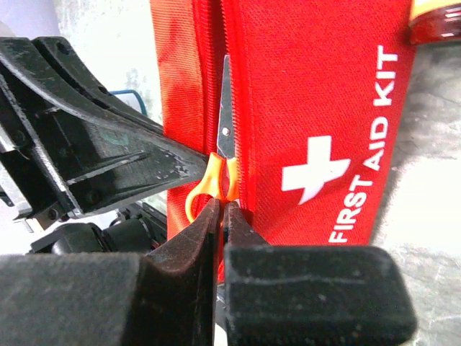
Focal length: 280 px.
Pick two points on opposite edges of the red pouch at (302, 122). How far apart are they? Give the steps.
Real size ~ 12.4 cm
Endpoints: (164, 122), (398, 122)
Size in the image = 398 - 164 = 234 px
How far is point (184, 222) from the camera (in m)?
0.173
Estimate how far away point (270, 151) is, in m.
0.122
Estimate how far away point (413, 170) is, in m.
0.166
